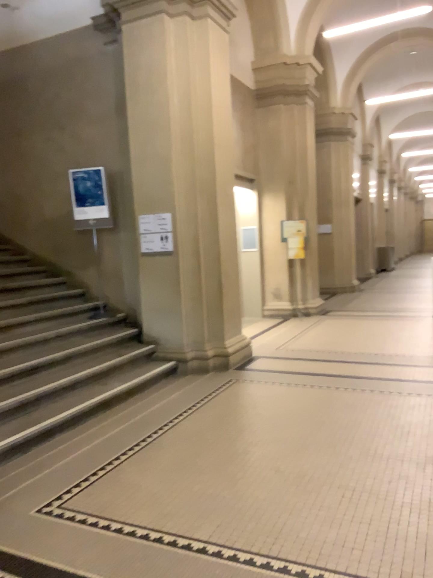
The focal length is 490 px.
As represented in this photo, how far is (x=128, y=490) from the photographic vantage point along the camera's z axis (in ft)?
9.47

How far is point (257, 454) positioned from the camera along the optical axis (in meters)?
3.27

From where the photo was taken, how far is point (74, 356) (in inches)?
191

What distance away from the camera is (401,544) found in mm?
2252

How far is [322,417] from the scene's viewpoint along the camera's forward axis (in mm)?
3863

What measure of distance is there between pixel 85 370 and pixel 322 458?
8.08 ft

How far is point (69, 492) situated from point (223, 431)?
4.03 ft

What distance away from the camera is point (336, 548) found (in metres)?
2.23

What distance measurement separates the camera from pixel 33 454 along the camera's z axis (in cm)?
341

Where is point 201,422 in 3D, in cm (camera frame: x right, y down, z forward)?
(-13, 108, 391)

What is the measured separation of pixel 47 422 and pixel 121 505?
1318 millimetres

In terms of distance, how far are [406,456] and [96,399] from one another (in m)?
2.50

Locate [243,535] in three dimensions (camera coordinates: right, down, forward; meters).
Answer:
(0.13, 1.21, 2.38)

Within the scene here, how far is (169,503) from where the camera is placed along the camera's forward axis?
8.88 ft

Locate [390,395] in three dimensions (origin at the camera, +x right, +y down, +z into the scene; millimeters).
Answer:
(1534, 956, 4320)

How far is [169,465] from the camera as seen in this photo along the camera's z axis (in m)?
3.18
